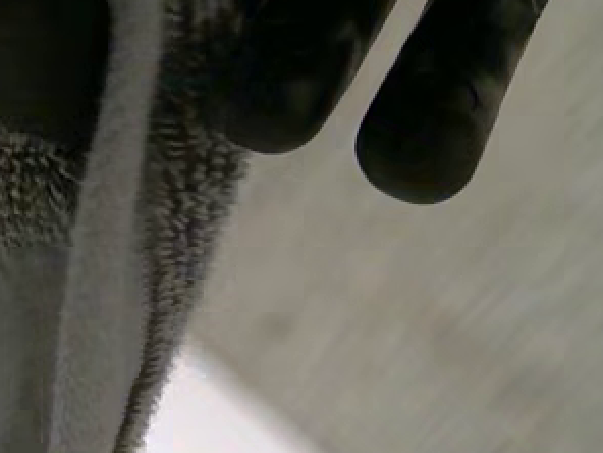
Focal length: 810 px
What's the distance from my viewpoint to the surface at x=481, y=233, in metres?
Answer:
0.663 metres.
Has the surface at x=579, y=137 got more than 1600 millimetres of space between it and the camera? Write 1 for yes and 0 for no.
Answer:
0
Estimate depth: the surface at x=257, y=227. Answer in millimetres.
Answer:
717 millimetres.
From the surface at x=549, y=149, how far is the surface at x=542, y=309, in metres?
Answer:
0.122 metres.
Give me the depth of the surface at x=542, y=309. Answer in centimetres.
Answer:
65.4 centimetres.
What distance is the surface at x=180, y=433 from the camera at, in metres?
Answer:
0.614 metres.
